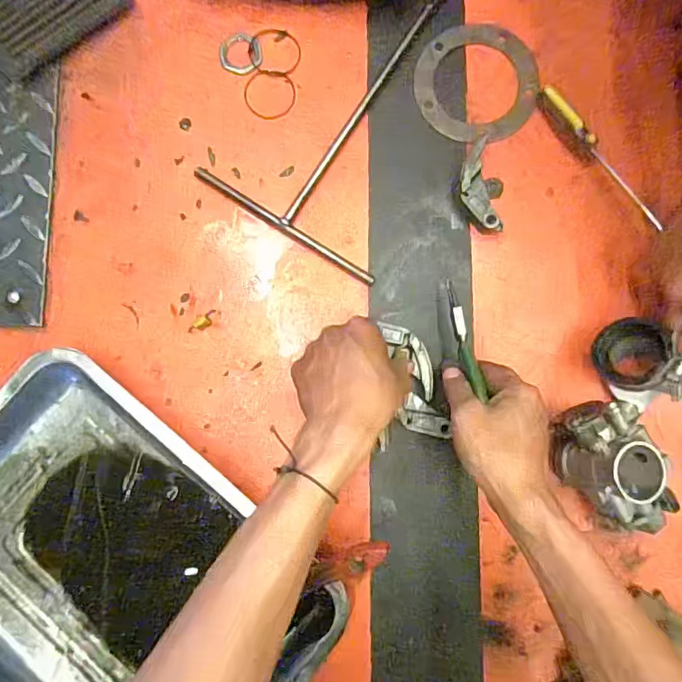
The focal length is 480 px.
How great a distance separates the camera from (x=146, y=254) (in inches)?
18.33

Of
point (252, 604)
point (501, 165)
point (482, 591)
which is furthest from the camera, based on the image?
point (501, 165)

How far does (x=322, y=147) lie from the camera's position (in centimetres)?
47.5

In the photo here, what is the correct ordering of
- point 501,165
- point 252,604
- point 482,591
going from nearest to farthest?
point 252,604 → point 482,591 → point 501,165

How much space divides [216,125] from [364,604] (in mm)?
474

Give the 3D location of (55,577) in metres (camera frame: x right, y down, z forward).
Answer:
(-0.256, 0.211, 0.433)

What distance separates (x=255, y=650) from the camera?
25.2cm

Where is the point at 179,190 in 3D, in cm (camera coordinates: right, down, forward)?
(-15.6, -14.5, 46.8)

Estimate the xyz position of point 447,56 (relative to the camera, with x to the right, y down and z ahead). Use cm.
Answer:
(10.6, -28.2, 48.0)

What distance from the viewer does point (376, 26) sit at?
48.4cm

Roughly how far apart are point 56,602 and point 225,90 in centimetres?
50.3

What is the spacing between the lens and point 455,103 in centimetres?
47.6

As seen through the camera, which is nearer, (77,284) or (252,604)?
(252,604)

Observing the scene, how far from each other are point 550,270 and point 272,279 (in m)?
0.264

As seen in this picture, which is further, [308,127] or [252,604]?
[308,127]

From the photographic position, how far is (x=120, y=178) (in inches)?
18.58

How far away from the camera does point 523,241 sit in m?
0.464

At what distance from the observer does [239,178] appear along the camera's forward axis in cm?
47.2

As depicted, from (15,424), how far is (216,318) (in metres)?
0.196

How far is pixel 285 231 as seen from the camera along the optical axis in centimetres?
46.0

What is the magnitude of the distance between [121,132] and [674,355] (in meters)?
0.527

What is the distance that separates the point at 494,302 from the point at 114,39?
1.510 ft
